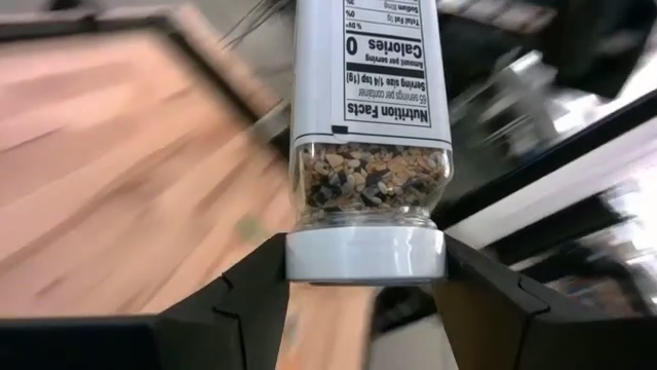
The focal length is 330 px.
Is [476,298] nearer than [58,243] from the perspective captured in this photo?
Yes

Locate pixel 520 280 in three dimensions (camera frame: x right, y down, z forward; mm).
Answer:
(42, 20, 73)

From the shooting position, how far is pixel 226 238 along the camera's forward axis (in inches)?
21.19

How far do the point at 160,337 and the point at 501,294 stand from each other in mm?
62

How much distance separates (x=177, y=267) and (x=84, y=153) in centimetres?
19.5

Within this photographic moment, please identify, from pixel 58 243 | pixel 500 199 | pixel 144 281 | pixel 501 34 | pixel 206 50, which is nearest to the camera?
pixel 501 34

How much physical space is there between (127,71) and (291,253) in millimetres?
635

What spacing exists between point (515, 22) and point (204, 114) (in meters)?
0.590

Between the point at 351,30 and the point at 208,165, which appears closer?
the point at 351,30

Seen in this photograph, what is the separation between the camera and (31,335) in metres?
0.035

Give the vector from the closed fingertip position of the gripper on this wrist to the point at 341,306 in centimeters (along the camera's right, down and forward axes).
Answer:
(1.0, 21.6, 54.9)

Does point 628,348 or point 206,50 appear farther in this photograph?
point 206,50

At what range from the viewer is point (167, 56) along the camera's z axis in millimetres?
679

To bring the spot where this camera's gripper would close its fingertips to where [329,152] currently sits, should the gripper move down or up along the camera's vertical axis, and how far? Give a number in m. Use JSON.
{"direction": "up", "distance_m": 0.028}

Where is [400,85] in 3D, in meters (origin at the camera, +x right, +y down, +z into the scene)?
(0.019, -0.028, 0.092)

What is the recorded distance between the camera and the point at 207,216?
0.536 meters

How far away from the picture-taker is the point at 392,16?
99 mm

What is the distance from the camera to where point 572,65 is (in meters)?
0.193

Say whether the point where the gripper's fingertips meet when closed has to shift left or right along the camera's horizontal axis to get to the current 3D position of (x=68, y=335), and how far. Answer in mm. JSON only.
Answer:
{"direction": "left", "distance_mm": 38}

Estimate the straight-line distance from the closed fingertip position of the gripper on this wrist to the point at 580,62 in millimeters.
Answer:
183

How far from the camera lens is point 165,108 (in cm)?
59.7

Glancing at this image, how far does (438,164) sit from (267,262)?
0.051 metres

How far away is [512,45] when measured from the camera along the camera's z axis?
0.219 m

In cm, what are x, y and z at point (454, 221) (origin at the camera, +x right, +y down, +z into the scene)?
(27.1, 7.3, 73.3)

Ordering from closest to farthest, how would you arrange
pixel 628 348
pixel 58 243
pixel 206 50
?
pixel 628 348, pixel 58 243, pixel 206 50

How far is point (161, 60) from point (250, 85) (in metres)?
0.227

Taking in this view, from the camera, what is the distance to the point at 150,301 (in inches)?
15.77
